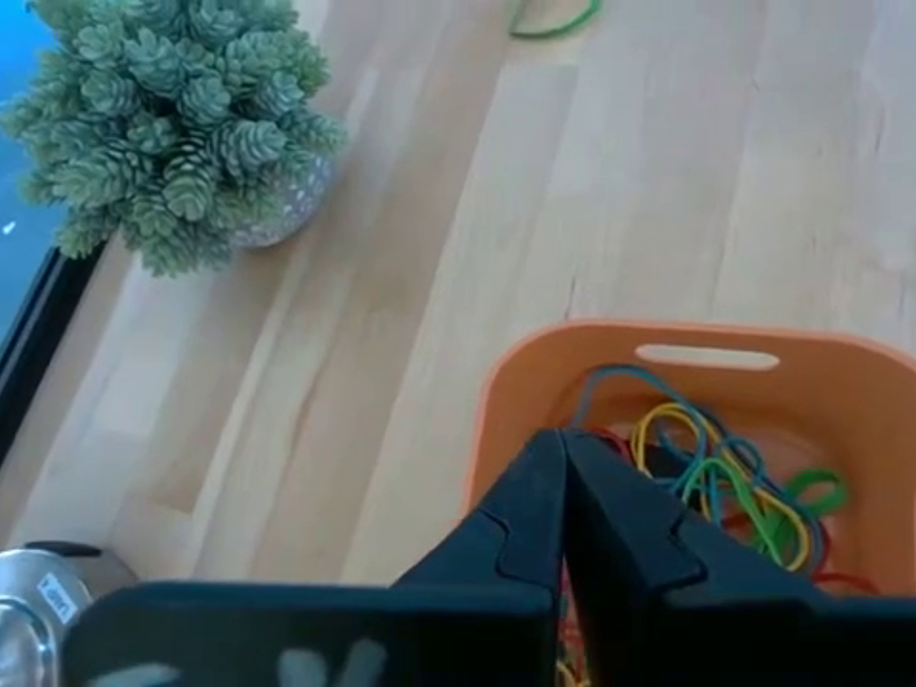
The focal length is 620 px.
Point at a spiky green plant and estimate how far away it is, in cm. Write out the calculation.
Location: (170, 124)
Opposite edges: (12, 138), (342, 138)
Size in the image = 342 − 12 = 330 px
True size ≈ 14.2 cm
Distance from the camera = focal length × true size ÷ size in the image = 620 × 14.2 ÷ 330 = 26.7 cm
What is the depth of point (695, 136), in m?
0.313
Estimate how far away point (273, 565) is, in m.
0.297
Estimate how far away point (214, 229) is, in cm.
29.4
